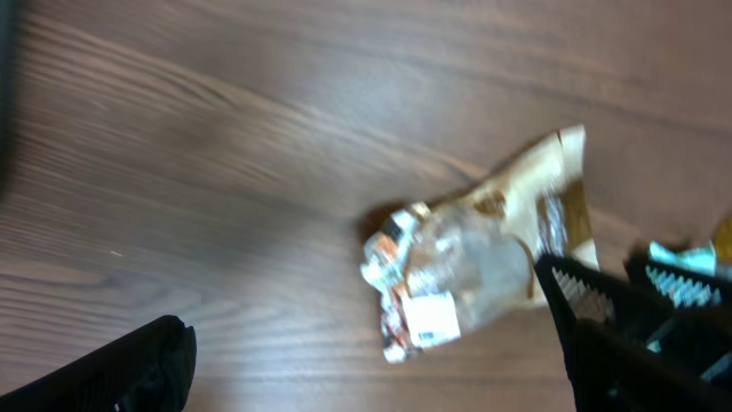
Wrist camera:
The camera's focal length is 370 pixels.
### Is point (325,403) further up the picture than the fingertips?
Nope

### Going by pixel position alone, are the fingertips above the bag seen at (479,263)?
Nope

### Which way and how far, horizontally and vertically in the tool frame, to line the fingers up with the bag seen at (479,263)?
9 centimeters right, 10 centimeters down

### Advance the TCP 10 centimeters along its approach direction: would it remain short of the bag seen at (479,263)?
Yep

